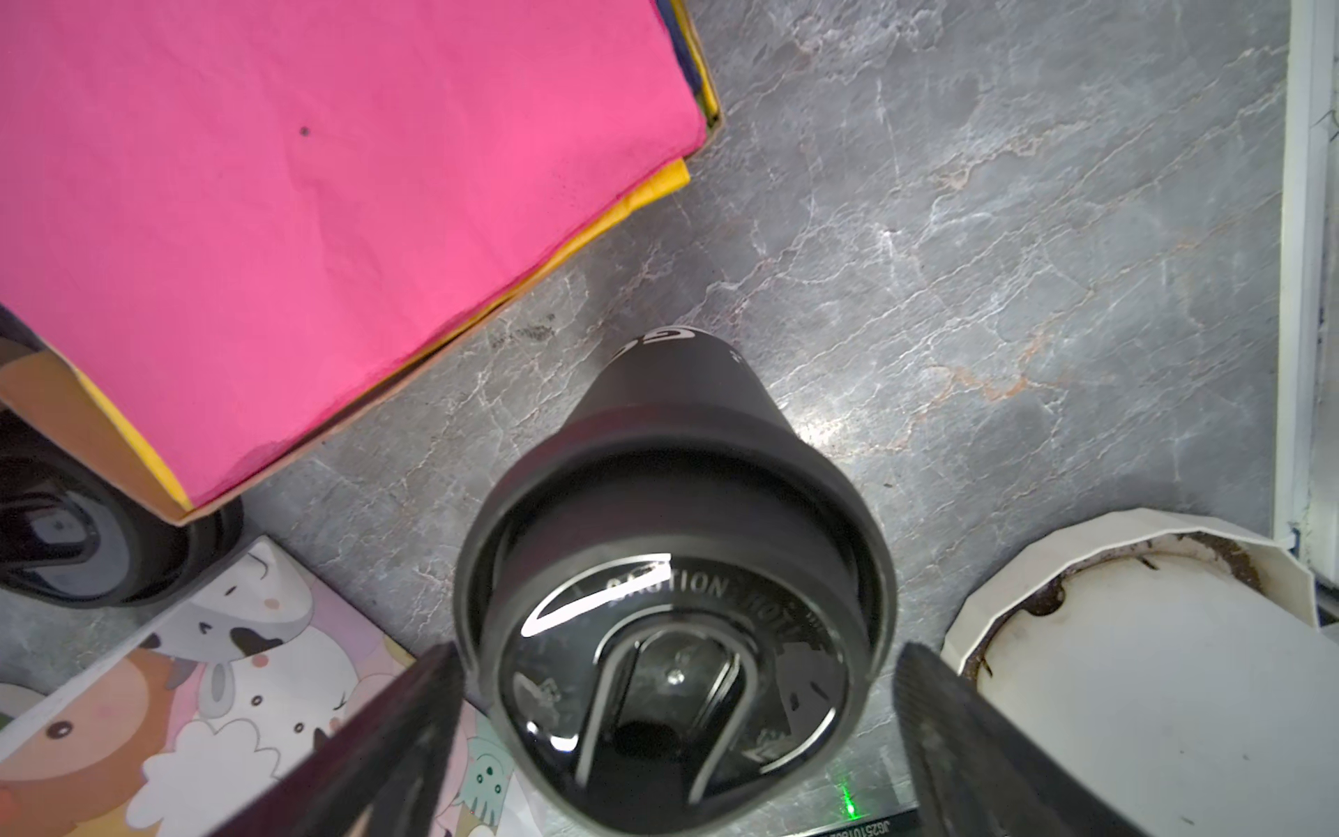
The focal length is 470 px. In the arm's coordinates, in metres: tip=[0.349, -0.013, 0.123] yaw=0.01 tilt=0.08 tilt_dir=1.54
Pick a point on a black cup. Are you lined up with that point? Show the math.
Black cup: pixel (676, 600)
Going straight down, the gripper lands at: (676, 675)
Offset right in the image ≈ 0.000 m
Offset up in the image ≈ 0.028 m
Image right, in the arm's axes = (cos(yaw), sin(yaw)) = (cos(0.01), sin(0.01)) = (1.000, 0.010)
Image up, in the arm's axes = (-sin(yaw), cos(yaw)) = (-0.010, 1.000)
Move = offset right × image right + offset up × image up = 0.000 × (1.000, 0.010) + 0.028 × (-0.010, 1.000) = (0.000, 0.028) m
New position = tip + move = (0.349, -0.013) + (0.000, 0.028) = (0.349, 0.015) m
Length of the move = √(0.000² + 0.028²) = 0.028 m
Lined up (within 0.02 m)? 0.028 ≥ 0.02, so no
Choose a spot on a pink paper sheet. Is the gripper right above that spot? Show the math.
Pink paper sheet: pixel (286, 178)
Going straight down, the gripper lands at: (676, 675)
Offset right in the image ≈ -0.099 m
Offset up in the image ≈ 0.088 m
Image right, in the arm's axes = (cos(yaw), sin(yaw)) = (cos(0.01), sin(0.01)) = (1.000, 0.010)
Image up, in the arm's axes = (-sin(yaw), cos(yaw)) = (-0.010, 1.000)
Move = offset right × image right + offset up × image up = -0.099 × (1.000, 0.010) + 0.088 × (-0.010, 1.000) = (-0.100, 0.087) m
New position = tip + move = (0.349, -0.013) + (-0.100, 0.087) = (0.249, 0.074) m
Length of the move = √((-0.100)² + 0.087²) = 0.133 m
Lined up (within 0.02 m)? 0.133 ≥ 0.02, so no
